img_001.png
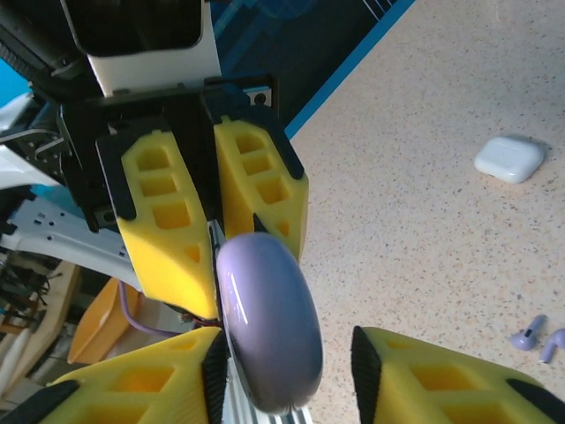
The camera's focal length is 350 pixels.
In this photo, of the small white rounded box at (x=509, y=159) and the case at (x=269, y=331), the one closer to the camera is the case.
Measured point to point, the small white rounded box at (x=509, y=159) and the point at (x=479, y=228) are 3.0 inches apart.
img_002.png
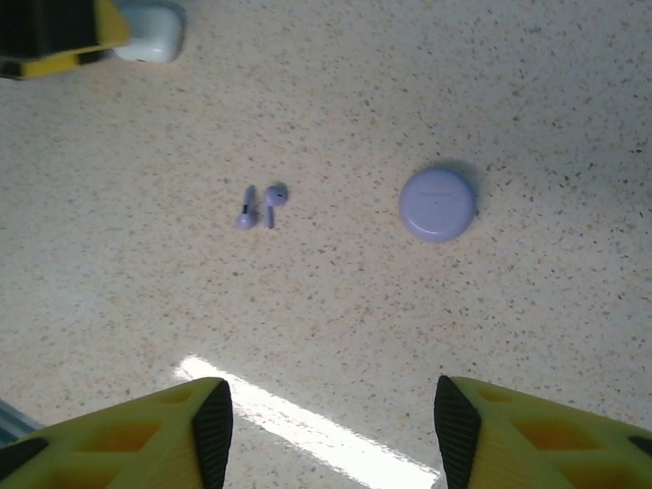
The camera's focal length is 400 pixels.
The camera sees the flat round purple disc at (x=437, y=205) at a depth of 10.0 inches.
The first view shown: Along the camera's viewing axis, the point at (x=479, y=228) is 14.1 inches out.
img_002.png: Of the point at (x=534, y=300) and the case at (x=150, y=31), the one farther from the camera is the case at (x=150, y=31).
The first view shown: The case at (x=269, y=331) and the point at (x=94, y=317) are 42.4 inches apart.
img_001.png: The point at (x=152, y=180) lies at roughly 4.4 inches from the camera.
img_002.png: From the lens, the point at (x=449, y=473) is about 3.3 inches away.
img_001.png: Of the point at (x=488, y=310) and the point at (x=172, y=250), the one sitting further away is the point at (x=488, y=310).
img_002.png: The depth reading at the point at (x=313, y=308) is 11.5 inches.
